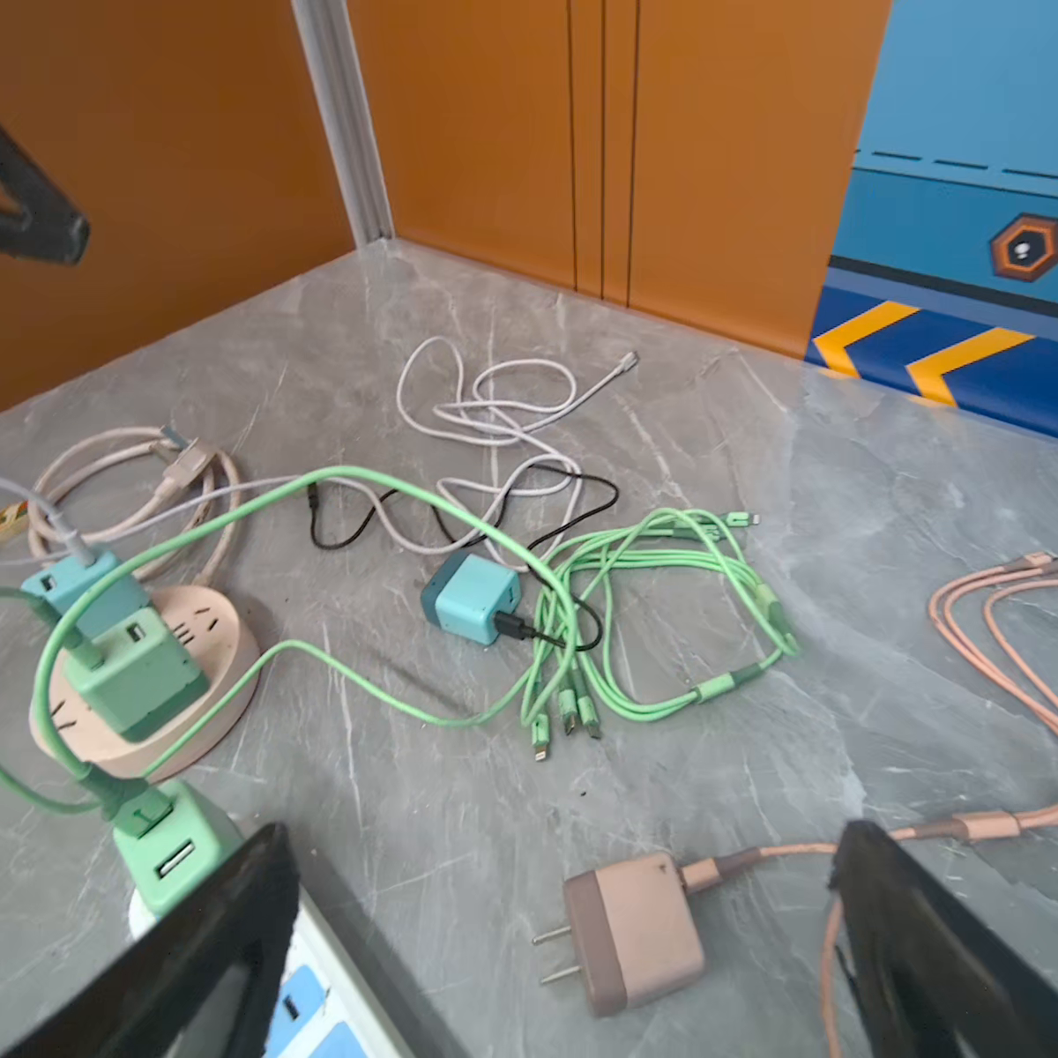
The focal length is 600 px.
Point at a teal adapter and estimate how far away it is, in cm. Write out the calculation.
Location: (471, 589)
Edges: (431, 580), (508, 613)
Apparent span = √((508 - 431)² + (613 - 580)²) = 84 px
Real span ≈ 4.8 cm
Depth = focal length · real span / apparent span = 600 · 4.8 / 84 = 34.3 cm
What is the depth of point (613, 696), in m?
0.307
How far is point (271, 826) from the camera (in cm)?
9.1
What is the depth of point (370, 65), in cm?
71.1
